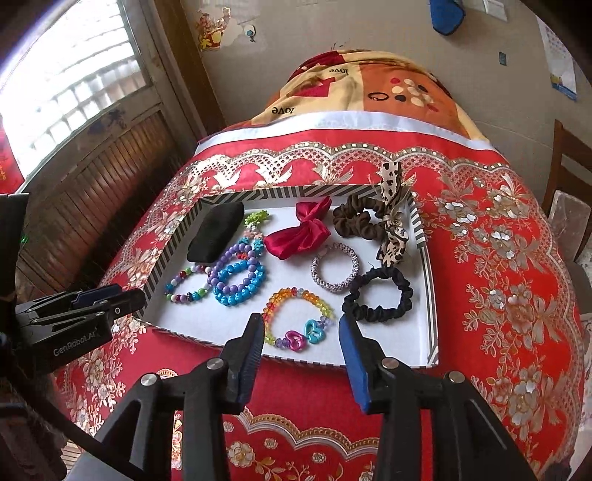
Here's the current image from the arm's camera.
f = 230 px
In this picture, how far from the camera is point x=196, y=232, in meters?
0.337 m
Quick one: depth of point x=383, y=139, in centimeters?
34.8 cm
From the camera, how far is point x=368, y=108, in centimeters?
36.5 cm
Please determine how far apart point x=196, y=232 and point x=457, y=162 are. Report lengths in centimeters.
46.0 cm
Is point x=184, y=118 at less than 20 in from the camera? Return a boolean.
false
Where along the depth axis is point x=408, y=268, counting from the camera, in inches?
9.1 in
